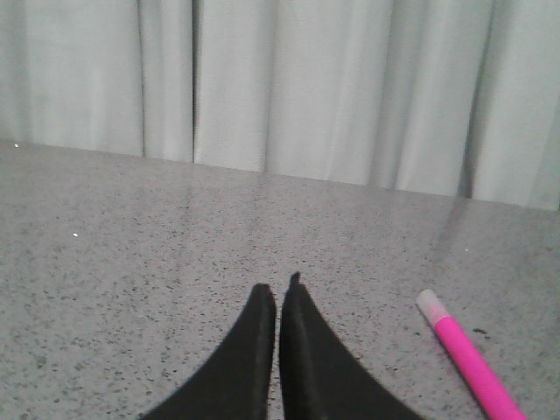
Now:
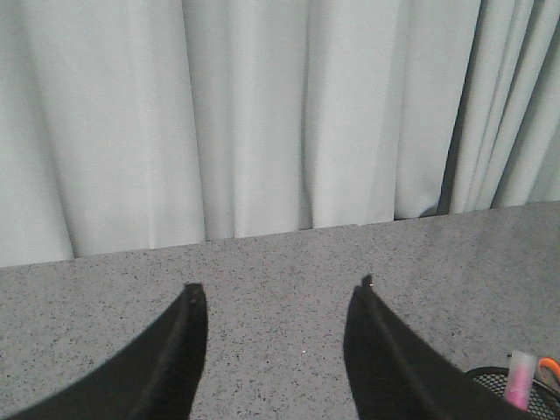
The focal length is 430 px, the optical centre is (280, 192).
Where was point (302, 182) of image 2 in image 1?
[466, 152]
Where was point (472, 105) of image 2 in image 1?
out of view
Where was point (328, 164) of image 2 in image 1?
[496, 134]
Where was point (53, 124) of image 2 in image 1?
[278, 62]
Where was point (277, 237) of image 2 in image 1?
[436, 195]
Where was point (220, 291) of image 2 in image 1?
[385, 208]
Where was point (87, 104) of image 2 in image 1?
[306, 49]
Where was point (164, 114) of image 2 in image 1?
[366, 53]
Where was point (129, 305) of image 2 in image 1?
[310, 199]
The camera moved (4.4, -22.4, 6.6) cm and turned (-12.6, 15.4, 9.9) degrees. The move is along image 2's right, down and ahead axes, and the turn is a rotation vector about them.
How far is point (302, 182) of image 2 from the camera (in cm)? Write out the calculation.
Same point in image 1: (466, 152)
Lens distortion: small
Without the rotation = (466, 152) rotated by (12.6, -15.4, -9.9) degrees = (329, 38)
Parallax in y = 38 - 182 = -144 px
Pixels from centre = 38 - 192 = -154 px
Depth = (focal length × move down - pixels from centre × move ahead) / parallax = (430 × (-22.4) - (-154) × 6.6) / (-144) = (-9632 - (-1016.4)) / (-144) = -8615.6 / (-144) = 59.8 cm
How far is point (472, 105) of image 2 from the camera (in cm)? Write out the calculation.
Same point in image 1: out of view, so can't triangulate
Depth ≈ 62.1 cm
